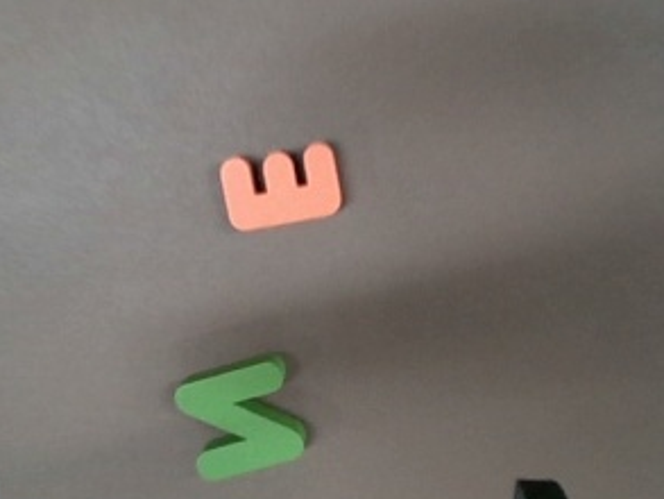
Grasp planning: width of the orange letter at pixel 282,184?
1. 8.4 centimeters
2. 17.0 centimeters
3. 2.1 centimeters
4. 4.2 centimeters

3

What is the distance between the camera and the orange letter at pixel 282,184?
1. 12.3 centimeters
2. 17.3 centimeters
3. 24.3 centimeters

3

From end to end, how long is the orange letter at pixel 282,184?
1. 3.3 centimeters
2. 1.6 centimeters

1

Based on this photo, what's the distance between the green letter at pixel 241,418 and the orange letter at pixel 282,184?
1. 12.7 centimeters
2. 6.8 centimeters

2

